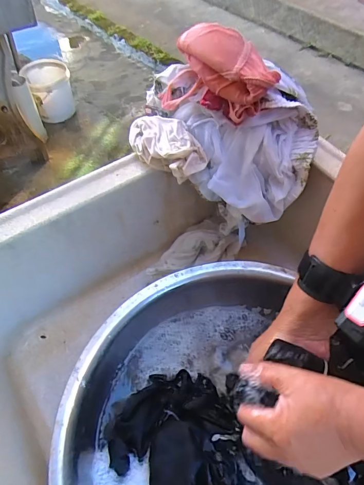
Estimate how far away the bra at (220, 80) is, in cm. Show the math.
Opposite edges: (176, 44), (280, 78)
True span ~ 13.2 cm
Span in the image = sqrt((280 - 176)**2 + (78 - 44)**2) = 109 px
Focal length ~ 350 px
Distance = focal length * true span / span in the image = 350 * 13.2 / 109 = 42.4 cm
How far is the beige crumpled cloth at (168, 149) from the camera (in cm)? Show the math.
Opposite edges: (141, 116), (187, 179)
True span ~ 10.0 cm
Span in the image = sqrt((187 - 141)**2 + (179 - 116)**2) = 78 px
Distance = focal length * true span / span in the image = 350 * 10.0 / 78 = 44.9 cm
